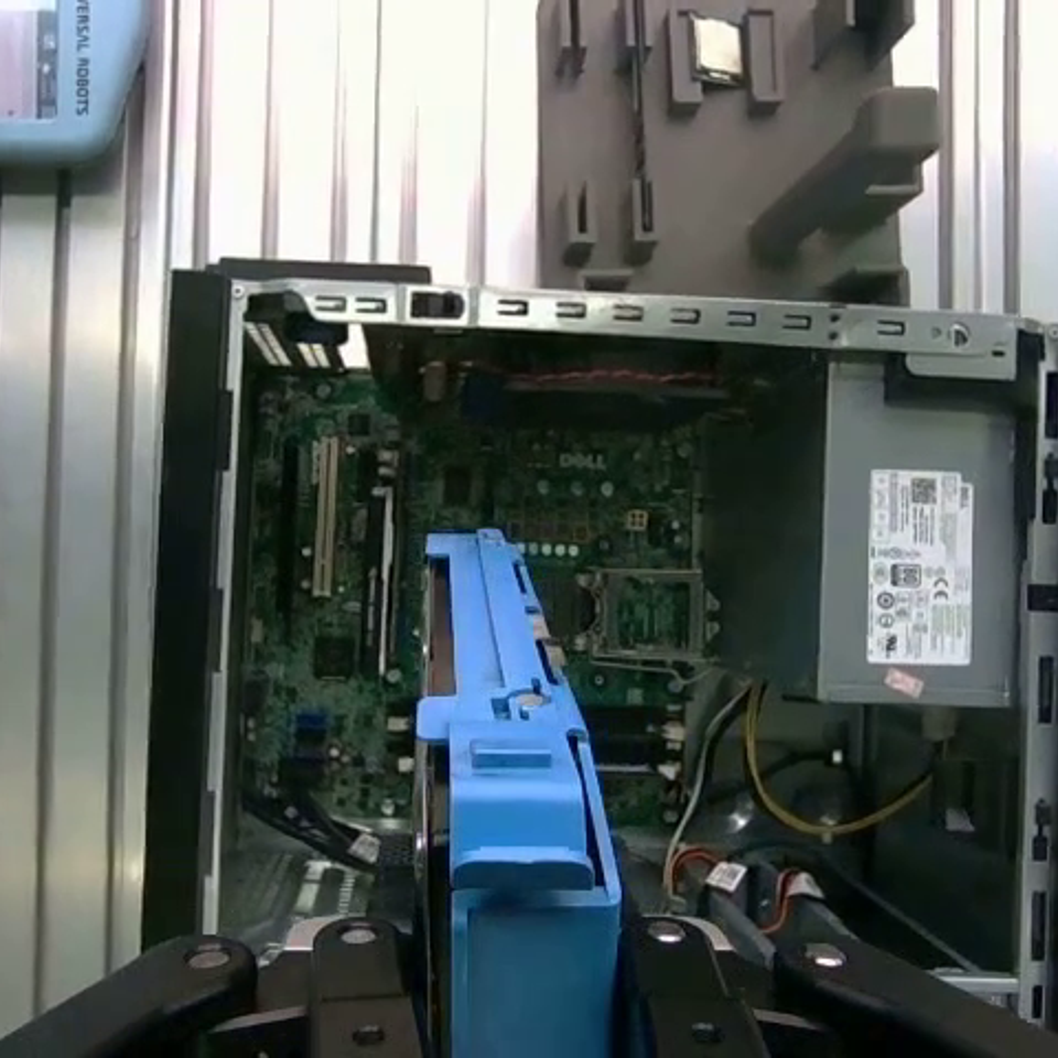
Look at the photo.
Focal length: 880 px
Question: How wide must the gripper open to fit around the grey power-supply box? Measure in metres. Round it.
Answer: The estimated width of the grey power-supply box is 0.15 meters.

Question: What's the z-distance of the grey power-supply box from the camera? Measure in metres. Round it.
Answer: In this image, the depth of the grey power-supply box is roughly 0.35 meters.

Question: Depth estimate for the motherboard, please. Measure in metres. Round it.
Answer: Measured from the camera, the motherboard is 0.49 meters away.

